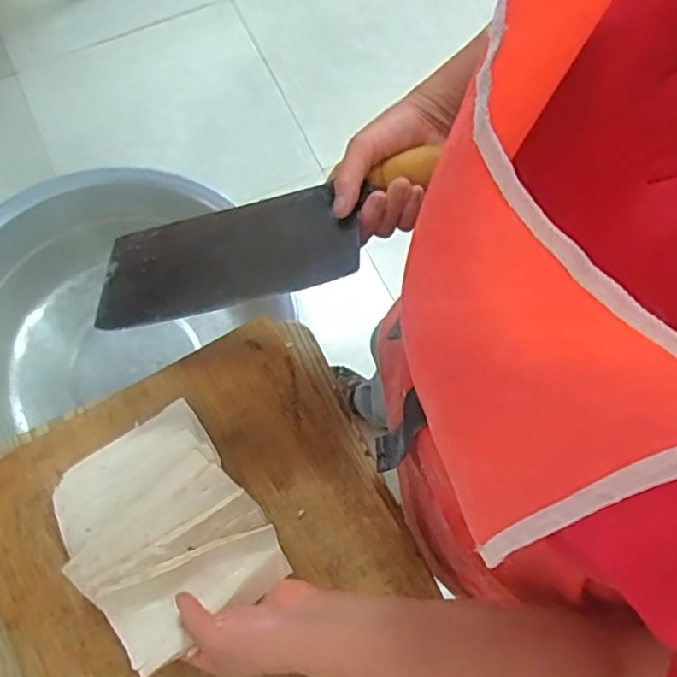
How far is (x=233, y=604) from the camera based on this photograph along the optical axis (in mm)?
457

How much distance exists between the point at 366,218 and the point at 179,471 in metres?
0.253

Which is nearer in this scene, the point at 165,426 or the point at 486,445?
the point at 486,445

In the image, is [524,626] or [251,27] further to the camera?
[251,27]

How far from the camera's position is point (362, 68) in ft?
5.436

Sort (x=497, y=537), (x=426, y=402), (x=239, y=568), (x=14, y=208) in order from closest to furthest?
(x=497, y=537) < (x=426, y=402) < (x=239, y=568) < (x=14, y=208)

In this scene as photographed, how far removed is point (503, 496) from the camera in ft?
0.729

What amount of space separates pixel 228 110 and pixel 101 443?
121.4 centimetres

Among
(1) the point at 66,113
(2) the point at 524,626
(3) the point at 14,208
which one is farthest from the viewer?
(1) the point at 66,113

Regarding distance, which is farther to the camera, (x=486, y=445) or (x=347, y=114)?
(x=347, y=114)

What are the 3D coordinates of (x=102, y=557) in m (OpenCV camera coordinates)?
(-0.186, 0.173, 0.486)

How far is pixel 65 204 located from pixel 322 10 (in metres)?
1.065

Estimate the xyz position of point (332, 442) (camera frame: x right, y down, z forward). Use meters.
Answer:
(-0.005, 0.095, 0.567)

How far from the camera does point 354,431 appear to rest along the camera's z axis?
0.591 metres

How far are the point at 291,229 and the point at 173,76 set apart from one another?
130.3 cm

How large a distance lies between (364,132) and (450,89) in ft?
0.229

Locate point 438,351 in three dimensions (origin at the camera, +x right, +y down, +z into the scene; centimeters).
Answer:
(3.8, 0.5, 23.6)

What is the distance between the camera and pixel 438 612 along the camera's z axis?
1.206 ft

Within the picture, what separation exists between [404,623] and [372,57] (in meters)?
1.587

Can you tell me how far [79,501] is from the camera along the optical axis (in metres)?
0.523

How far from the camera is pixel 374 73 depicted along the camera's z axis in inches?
65.96

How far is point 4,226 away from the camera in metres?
0.853

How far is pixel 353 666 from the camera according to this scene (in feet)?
1.191
